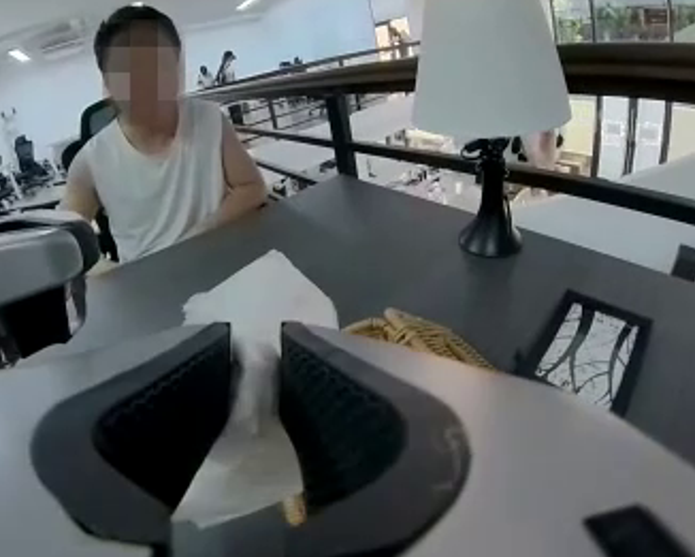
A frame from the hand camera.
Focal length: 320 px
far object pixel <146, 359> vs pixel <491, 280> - Pixel <491, 280>
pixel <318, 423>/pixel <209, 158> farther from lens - Pixel <209, 158>
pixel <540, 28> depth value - 28 cm
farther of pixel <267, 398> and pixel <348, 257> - Pixel <348, 257>
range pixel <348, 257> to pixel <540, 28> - 40 cm
